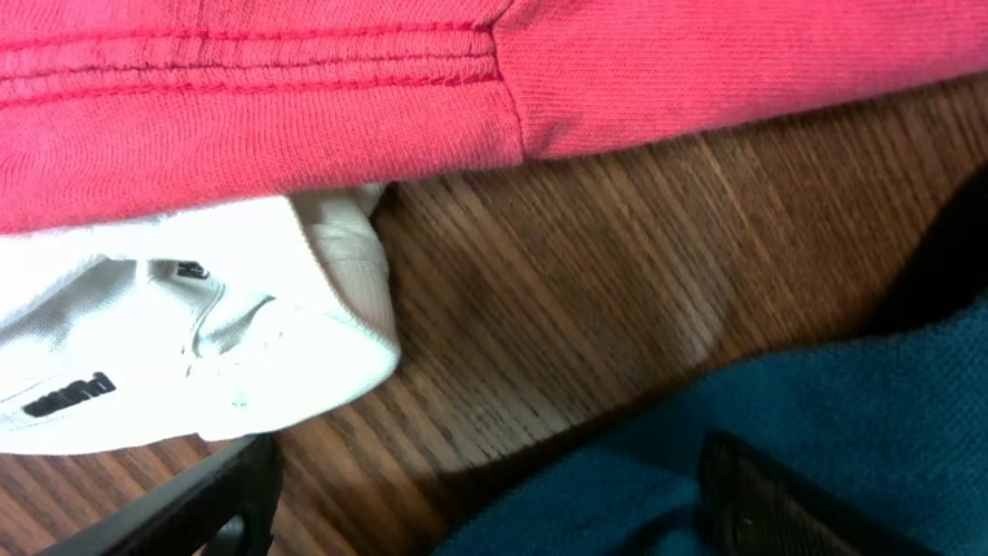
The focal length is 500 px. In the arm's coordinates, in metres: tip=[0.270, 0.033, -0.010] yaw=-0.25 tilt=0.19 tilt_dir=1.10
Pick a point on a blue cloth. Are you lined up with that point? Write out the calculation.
Blue cloth: pixel (862, 410)
Going straight down, the gripper lands at: (487, 445)
Error right in the picture: about 0.066 m
Error up in the picture: about 0.012 m
Picture right, in the arm's axes = (cos(yaw), sin(yaw)) = (cos(-0.25), sin(-0.25)) = (0.969, -0.247)
Picture up, in the arm's axes = (-sin(yaw), cos(yaw)) = (0.247, 0.969)
Move = error right * picture right + error up * picture up = 0.066 * (0.969, -0.247) + 0.012 * (0.247, 0.969) = (0.067, -0.005) m
Target = tip + move = (0.270, 0.033) + (0.067, -0.005) = (0.337, 0.028) m
Length of the move = sqrt(0.067^2 + (-0.005)^2) = 0.067 m
Lined up (within 0.02 m)? 0.067 >= 0.02, so no
